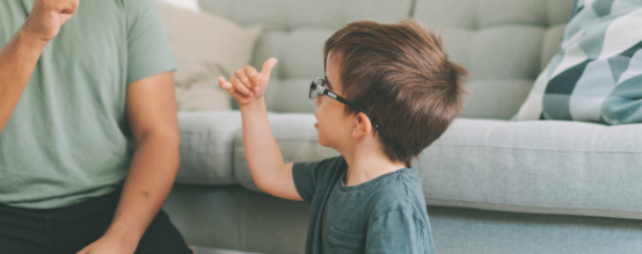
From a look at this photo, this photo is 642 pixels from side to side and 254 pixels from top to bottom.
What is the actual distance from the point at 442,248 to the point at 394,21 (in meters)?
0.87

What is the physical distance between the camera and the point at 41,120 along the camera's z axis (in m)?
1.20

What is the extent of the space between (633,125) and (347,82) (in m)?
0.58

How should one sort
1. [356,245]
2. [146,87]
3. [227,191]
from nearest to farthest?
[356,245] → [146,87] → [227,191]

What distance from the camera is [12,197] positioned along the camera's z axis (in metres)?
1.16

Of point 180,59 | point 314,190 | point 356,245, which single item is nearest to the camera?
point 356,245

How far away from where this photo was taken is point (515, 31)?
6.32 ft

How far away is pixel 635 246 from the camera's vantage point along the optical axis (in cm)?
123

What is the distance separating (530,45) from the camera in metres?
1.89

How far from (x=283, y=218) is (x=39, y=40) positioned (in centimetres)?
70

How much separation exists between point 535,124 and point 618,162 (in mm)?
180

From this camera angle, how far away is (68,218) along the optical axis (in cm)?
119

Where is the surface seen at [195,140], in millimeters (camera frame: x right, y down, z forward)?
(-271, 30, 1576)

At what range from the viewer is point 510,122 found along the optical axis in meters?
1.40

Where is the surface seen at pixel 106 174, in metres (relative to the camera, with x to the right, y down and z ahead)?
(-0.37, 0.08, 1.26)

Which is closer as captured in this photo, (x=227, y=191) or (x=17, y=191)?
(x=17, y=191)

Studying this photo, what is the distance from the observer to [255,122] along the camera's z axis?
3.61 feet

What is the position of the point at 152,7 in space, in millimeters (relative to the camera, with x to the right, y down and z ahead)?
(-315, -223, 1361)

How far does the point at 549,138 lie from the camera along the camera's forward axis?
1.25 m

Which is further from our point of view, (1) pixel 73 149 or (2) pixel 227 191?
(2) pixel 227 191

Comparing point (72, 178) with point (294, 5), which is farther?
point (294, 5)

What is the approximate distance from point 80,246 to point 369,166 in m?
0.53

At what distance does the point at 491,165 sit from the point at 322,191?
1.18 ft
